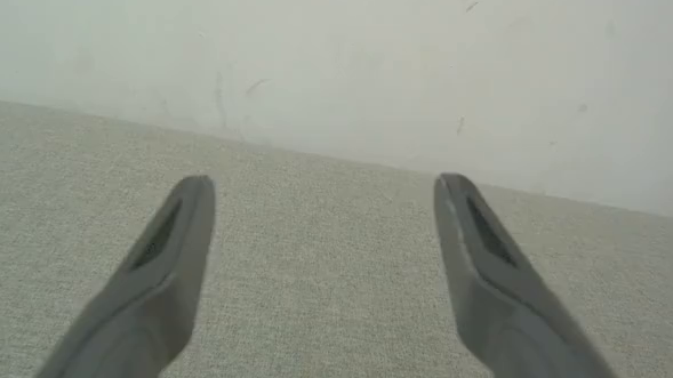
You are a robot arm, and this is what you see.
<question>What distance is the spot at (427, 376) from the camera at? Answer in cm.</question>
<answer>27 centimeters</answer>
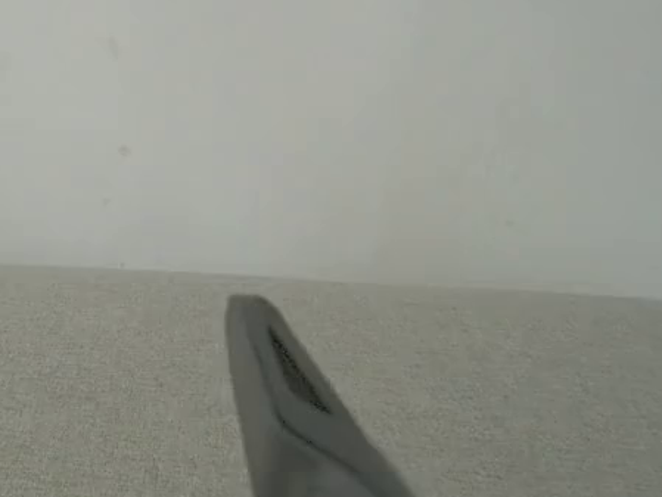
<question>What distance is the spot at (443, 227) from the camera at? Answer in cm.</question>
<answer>65 centimeters</answer>
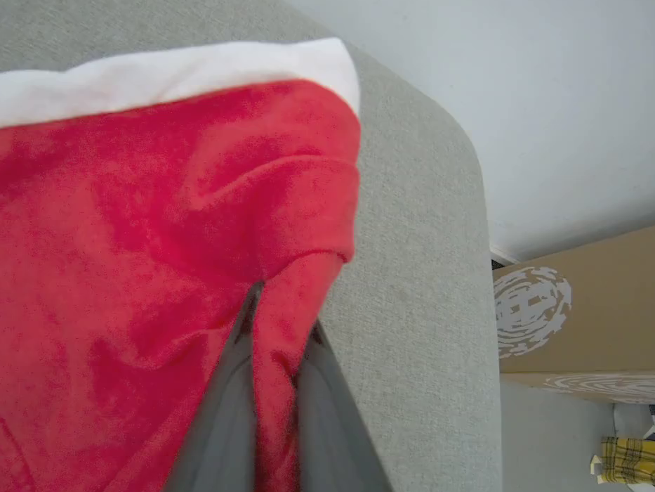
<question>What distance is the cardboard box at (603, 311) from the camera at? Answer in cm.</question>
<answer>62 centimeters</answer>
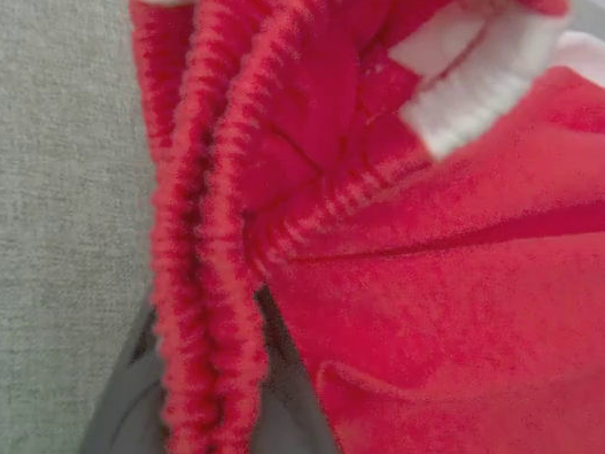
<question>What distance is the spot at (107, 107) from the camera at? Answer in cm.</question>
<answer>16 centimeters</answer>
